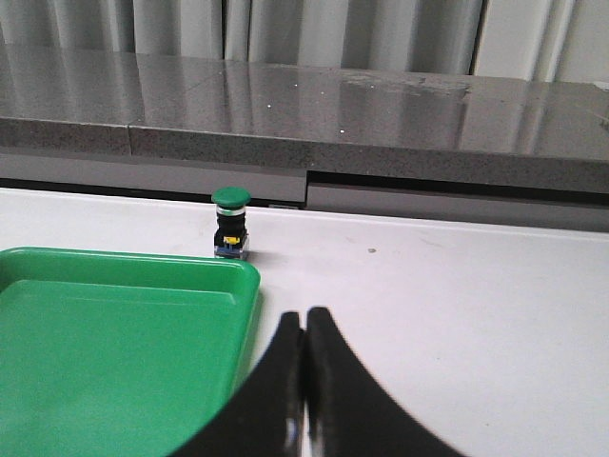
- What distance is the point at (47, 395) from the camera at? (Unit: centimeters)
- roughly 33.0 centimeters
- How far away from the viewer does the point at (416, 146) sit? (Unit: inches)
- roughly 22.3 inches
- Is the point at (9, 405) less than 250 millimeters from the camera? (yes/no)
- no
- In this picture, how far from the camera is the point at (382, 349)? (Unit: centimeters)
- roughly 38.5 centimeters
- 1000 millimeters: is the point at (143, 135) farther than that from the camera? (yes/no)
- no
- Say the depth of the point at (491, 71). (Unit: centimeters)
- roughly 110.4 centimeters
